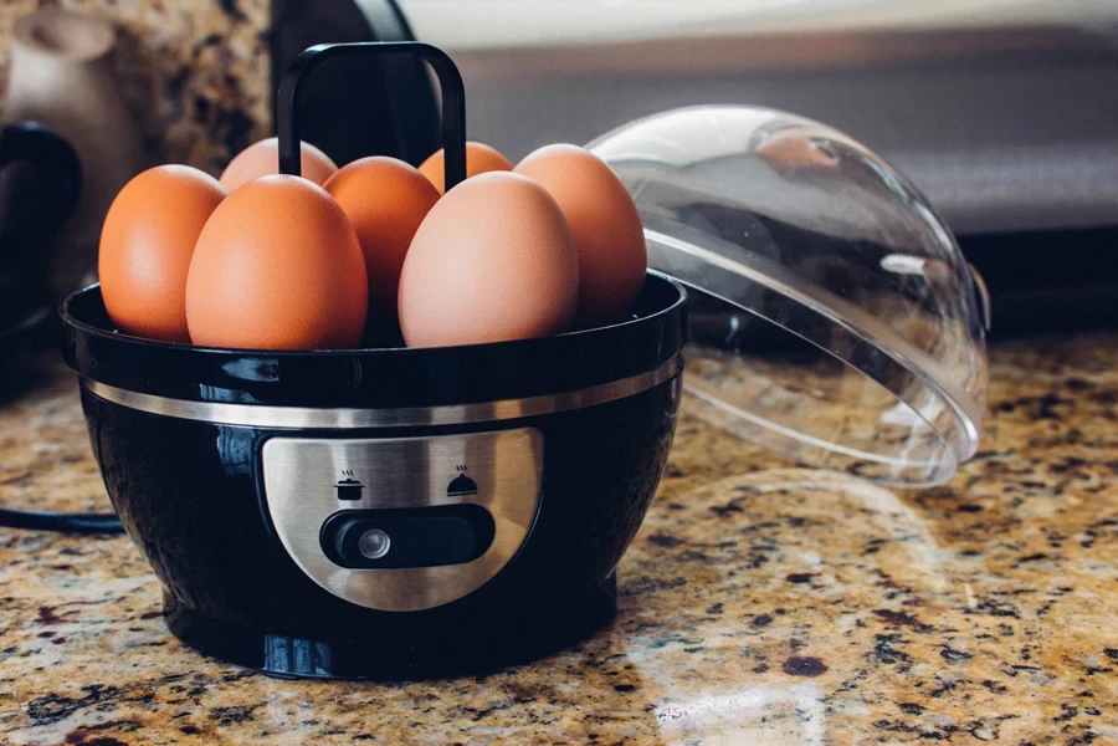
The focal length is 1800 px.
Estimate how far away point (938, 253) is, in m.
0.641
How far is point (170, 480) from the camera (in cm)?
46.6
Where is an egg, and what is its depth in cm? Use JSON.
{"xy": [595, 229], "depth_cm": 50.6}
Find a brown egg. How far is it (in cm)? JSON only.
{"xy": [277, 271], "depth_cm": 46.0}
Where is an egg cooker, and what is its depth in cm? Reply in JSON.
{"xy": [528, 422], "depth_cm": 46.0}
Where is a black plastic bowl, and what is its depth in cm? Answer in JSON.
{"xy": [400, 393], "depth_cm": 44.6}
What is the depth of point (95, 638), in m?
0.527
